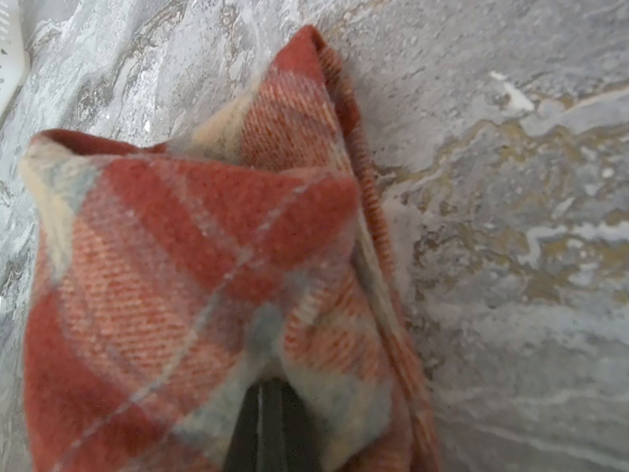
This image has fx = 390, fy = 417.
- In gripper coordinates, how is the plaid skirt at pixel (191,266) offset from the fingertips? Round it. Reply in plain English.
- It's 2 centimeters left, 3 centimeters up and 1 centimeter forward.
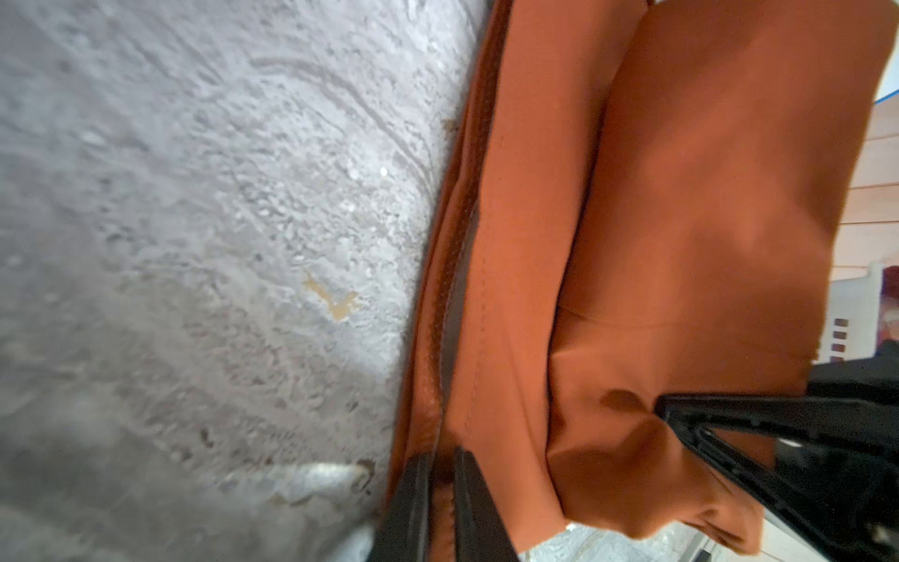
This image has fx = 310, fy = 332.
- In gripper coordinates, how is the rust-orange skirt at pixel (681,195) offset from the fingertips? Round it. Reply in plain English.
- It's 8 centimeters right, 7 centimeters up and 5 centimeters forward.
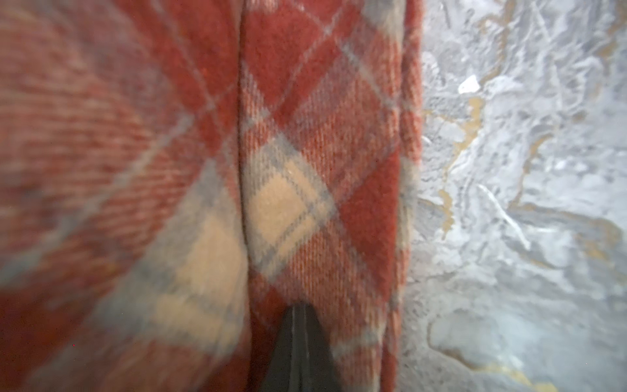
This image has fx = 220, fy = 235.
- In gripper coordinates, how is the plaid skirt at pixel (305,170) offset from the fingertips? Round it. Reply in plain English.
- It's 0 centimeters right, 6 centimeters up and 2 centimeters forward.
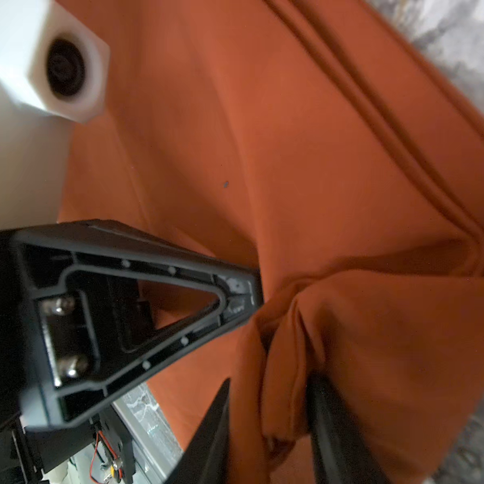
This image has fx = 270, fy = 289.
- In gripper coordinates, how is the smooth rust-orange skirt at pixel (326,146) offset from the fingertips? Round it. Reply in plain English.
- It's 1 centimeter right, 8 centimeters up and 2 centimeters forward.
